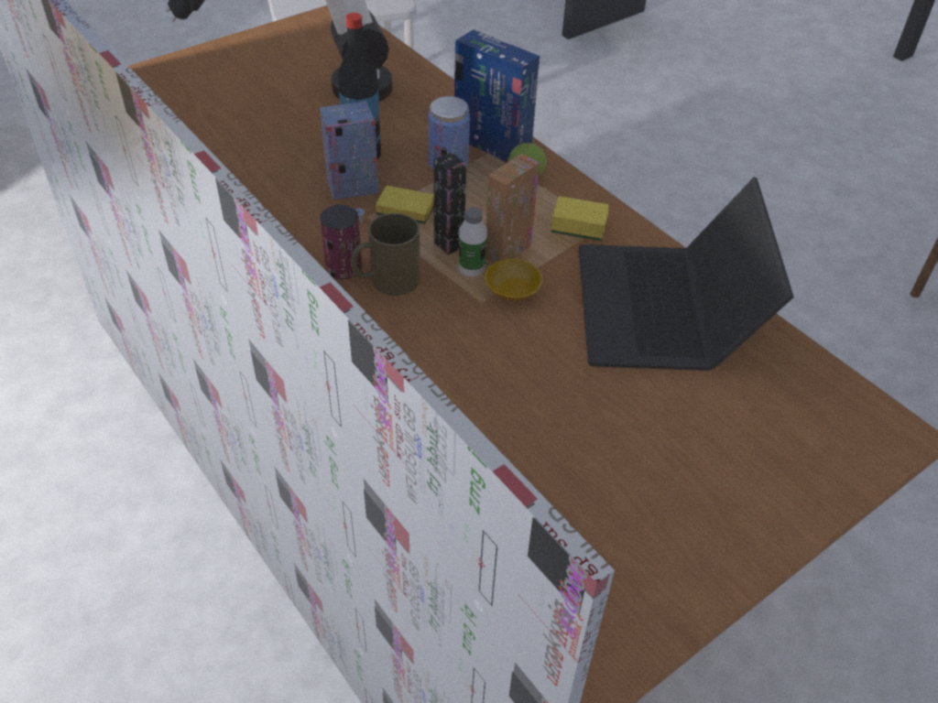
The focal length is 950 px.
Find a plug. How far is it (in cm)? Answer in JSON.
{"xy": [179, 9], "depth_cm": 185.7}
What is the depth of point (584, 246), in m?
1.755
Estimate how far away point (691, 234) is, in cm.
289.9
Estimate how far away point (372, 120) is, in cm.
175.0
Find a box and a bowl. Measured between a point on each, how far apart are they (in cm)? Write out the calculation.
Box: pixel (511, 208), depth ≈ 164.3 cm
Bowl: pixel (513, 279), depth ≈ 169.8 cm
Gap across the image ≈ 12.0 cm
Depth gap = 169.8 - 164.3 = 5.5 cm
Total distance = √(gap across the image² + depth gap²) = √(12.0² + 5.5²) = 13.2 cm
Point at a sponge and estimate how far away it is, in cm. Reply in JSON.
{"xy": [406, 203], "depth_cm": 180.7}
